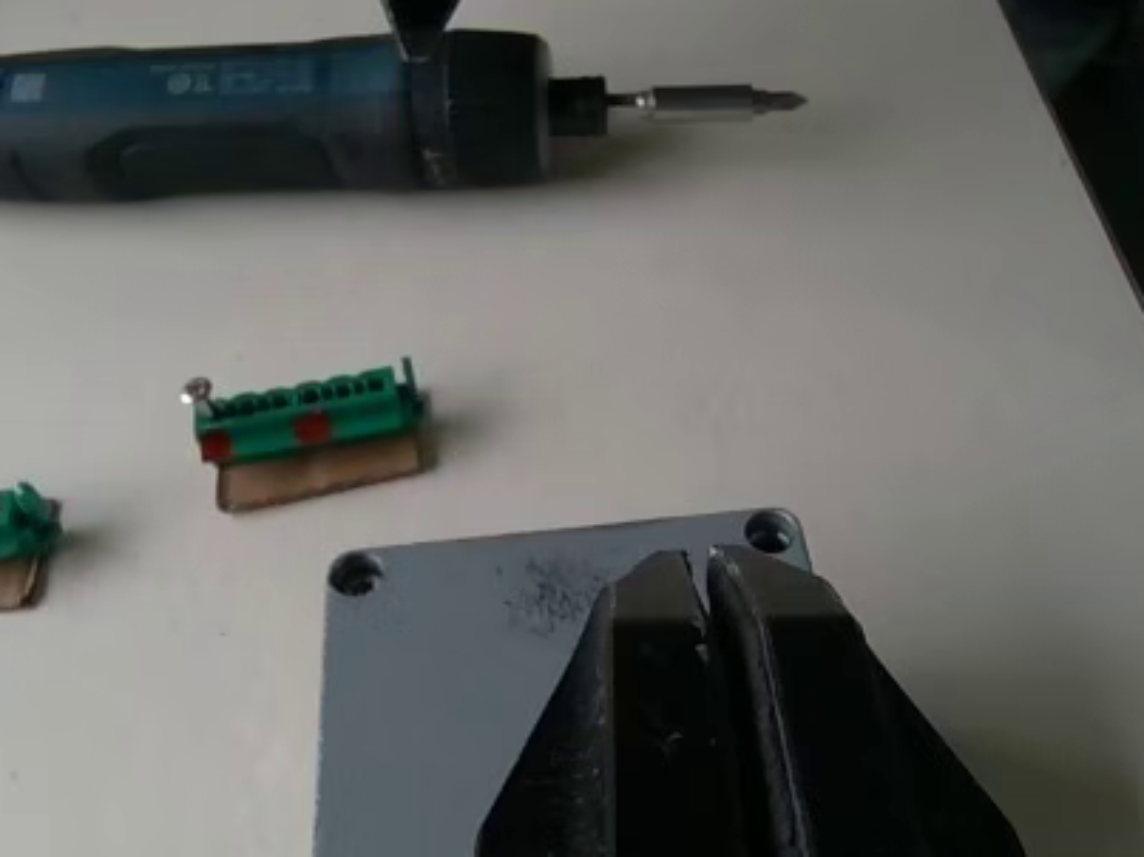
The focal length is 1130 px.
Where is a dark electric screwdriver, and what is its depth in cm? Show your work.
Position in the image: (92, 126)
Opposite edges: (347, 42), (353, 186)
Apparent size = √((353 - 347)² + (186 - 42)²) = 144 px
Real size ≈ 3.5 cm
Depth = focal length × real size / apparent size = 1130 × 3.5 / 144 = 27.5 cm
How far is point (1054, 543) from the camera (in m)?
0.231
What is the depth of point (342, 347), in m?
0.269
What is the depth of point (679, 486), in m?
0.243
